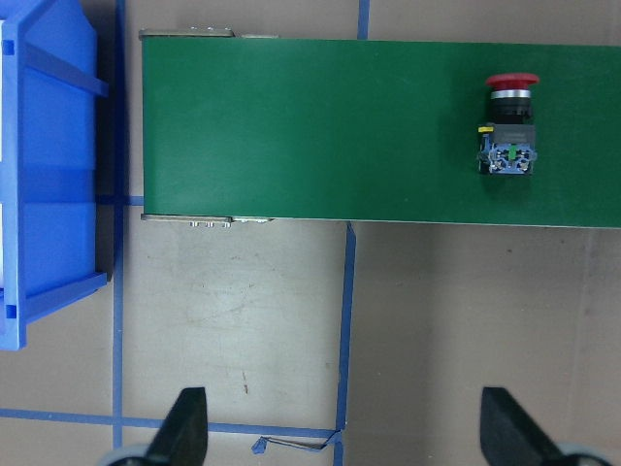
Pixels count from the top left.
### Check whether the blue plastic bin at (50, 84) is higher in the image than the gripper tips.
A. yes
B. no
A

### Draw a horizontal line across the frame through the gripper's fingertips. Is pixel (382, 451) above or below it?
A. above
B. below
B

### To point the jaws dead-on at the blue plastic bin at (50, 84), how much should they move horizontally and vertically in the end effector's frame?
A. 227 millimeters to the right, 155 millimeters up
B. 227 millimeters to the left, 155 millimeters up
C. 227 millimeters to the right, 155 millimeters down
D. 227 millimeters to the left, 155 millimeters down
B

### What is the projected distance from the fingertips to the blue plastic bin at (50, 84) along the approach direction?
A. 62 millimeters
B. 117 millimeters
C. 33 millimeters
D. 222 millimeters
D

